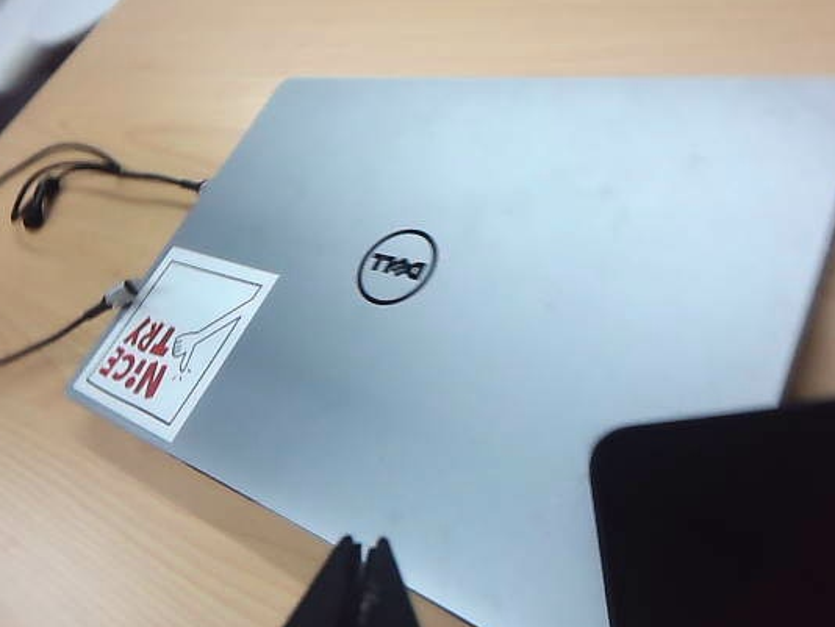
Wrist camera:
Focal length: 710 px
Q: How far off is the phone from the hand's fingertips (inches)? Use a full sentence.
A: The phone is located 5.4 inches from the end effector's fingertips.
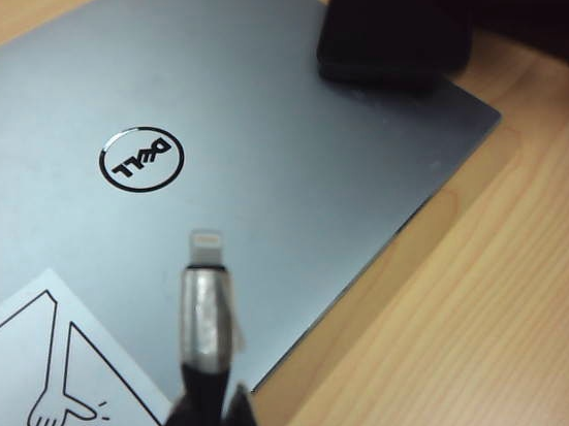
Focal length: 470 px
Q: How far off is the silver laptop from the hand's fingertips (inches)? Use a full sentence.
A: The silver laptop is located 7.1 inches from the end effector's fingertips.
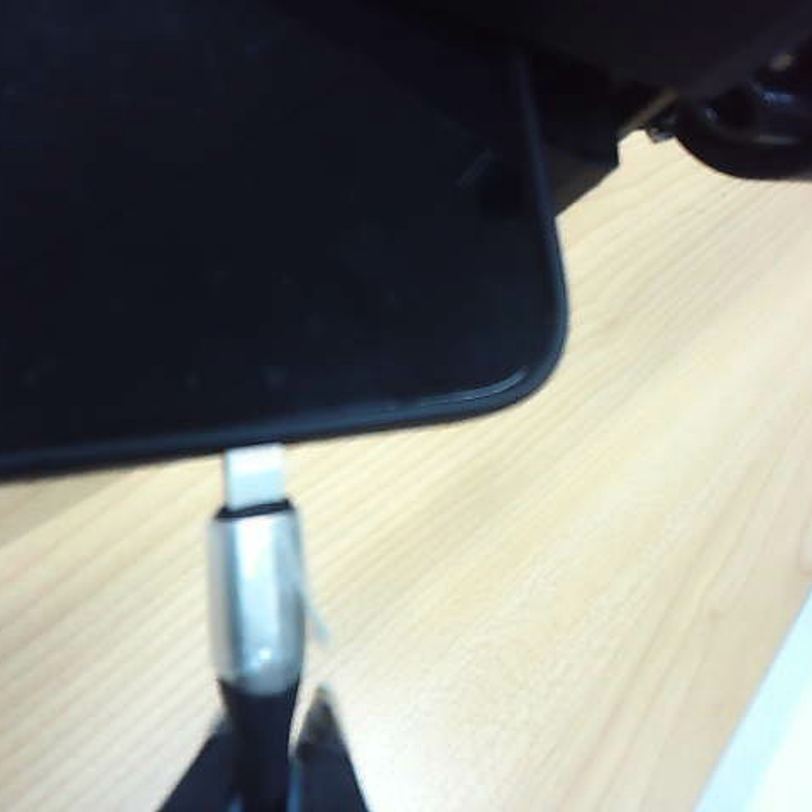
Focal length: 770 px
Q: How far off is the phone from the hand's fingertips (inches)? Use a full sentence.
A: The phone is located 2.4 inches from the end effector's fingertips.
